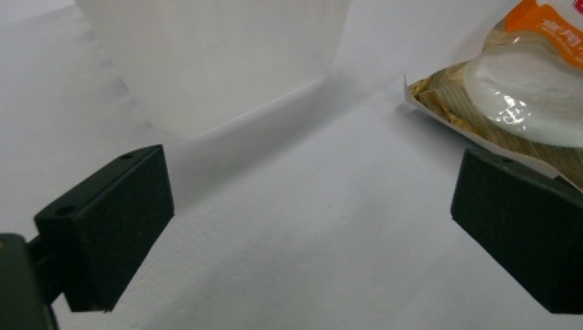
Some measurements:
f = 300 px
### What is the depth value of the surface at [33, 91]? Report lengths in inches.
Around 7 inches.

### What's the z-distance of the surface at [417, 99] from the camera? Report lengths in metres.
It's roughly 0.18 metres from the lens.

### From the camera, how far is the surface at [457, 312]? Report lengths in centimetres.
12 centimetres, roughly.

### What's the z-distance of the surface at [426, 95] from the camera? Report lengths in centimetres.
Approximately 17 centimetres.

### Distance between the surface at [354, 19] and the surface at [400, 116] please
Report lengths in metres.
Just about 0.12 metres.

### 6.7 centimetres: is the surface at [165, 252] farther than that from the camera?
Yes

